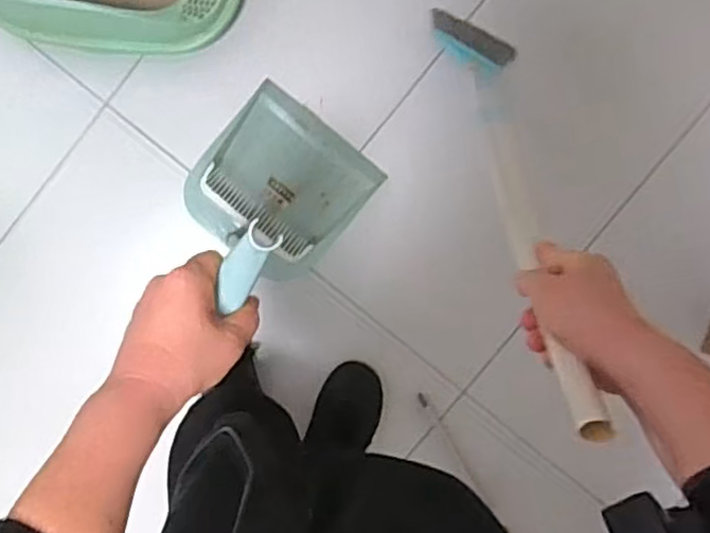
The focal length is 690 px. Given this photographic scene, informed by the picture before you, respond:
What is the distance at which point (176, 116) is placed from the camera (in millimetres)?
1218

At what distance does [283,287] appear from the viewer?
1189mm

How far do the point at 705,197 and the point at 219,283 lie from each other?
114.5 centimetres

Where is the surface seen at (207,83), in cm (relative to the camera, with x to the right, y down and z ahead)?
(-27.4, -33.7, 122.8)

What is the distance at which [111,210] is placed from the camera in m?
1.223

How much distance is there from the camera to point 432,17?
1.215 meters

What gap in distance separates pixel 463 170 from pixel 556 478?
0.541 m

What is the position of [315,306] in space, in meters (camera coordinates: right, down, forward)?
(-0.076, 0.069, 1.205)

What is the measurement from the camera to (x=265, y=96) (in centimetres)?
118.3

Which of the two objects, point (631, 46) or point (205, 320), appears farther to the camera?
point (631, 46)

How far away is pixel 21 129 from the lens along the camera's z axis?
114.2cm

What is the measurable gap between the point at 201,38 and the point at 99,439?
0.874 metres

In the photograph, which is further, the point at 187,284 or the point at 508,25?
the point at 508,25

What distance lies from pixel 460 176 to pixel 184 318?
0.925 m

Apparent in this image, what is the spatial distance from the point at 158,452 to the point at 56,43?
2.350 feet

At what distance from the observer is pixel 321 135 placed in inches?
46.98

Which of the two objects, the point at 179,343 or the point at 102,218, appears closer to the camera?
the point at 179,343

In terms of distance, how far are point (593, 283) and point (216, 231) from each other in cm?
71.1

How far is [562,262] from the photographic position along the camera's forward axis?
0.535m

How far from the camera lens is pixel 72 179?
1.177 m

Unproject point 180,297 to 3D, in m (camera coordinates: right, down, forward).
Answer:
(-0.109, 0.019, 0.412)
